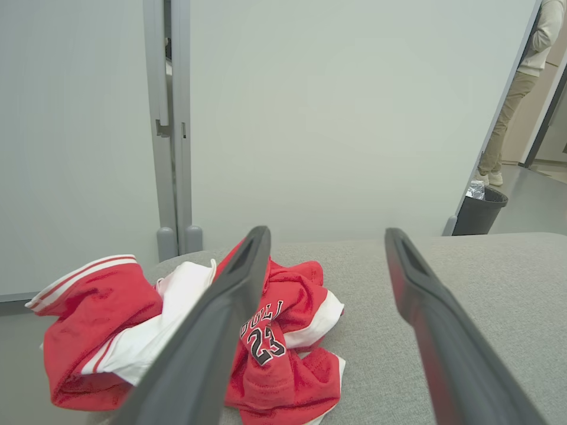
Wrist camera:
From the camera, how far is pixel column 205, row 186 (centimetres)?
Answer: Looks like 75.2 centimetres.
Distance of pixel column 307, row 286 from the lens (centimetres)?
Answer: About 30.9 centimetres.
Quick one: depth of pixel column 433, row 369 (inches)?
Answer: About 2.5 inches from the camera.
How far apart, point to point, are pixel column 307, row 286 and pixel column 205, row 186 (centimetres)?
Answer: I'd say 51.5 centimetres.
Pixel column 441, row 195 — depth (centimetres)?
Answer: That's 100.6 centimetres.
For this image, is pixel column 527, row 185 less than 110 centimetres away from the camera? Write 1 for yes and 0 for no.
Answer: 0
